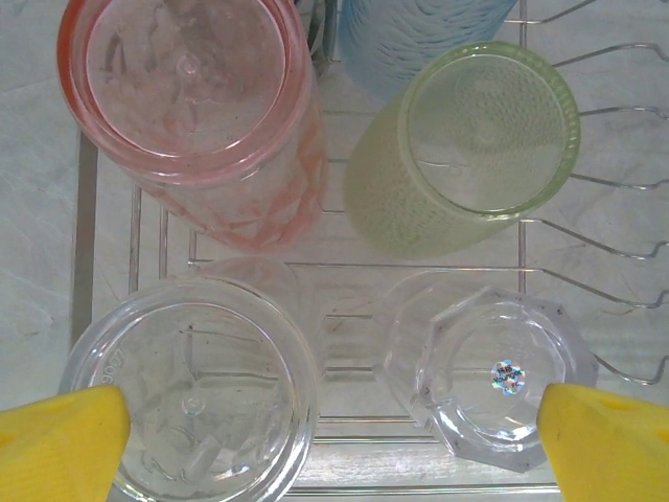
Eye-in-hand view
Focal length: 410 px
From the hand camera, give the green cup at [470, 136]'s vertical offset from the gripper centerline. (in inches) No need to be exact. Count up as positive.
+2
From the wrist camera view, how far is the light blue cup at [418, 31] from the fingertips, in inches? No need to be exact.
6
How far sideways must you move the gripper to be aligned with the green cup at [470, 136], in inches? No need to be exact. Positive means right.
+2
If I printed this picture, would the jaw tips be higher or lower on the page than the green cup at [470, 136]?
lower
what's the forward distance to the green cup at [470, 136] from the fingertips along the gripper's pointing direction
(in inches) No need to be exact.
3
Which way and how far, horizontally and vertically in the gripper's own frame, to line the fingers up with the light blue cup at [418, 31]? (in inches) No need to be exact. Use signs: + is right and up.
[+1, +3]
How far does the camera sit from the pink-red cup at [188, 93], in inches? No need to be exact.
4
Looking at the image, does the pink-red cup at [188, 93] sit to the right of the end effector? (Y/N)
N
